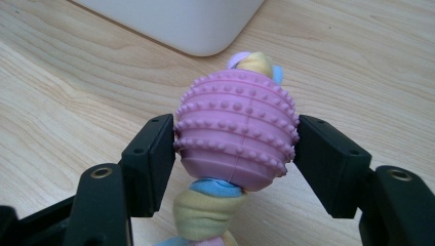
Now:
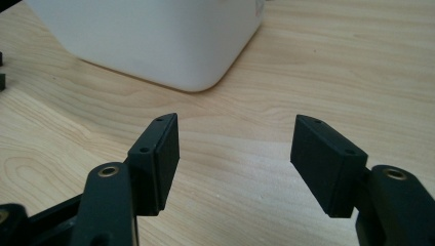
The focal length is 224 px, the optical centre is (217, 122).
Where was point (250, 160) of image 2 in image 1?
hidden
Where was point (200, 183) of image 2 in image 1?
hidden
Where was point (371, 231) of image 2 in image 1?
on the gripper
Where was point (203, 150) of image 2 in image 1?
hidden
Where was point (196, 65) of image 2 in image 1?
[208, 27]
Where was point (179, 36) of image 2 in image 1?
out of view
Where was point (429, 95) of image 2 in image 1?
[432, 93]
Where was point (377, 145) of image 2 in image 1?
[379, 138]
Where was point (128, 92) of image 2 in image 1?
[118, 46]
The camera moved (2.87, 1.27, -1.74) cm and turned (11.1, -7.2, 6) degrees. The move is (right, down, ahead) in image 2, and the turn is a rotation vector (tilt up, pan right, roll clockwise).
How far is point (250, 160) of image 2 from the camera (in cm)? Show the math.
Same point in image 1: hidden, so can't triangulate
Estimated depth ≈ 18.3 cm
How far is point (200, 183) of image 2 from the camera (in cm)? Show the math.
Same point in image 1: hidden, so can't triangulate
Estimated depth ≈ 17.8 cm
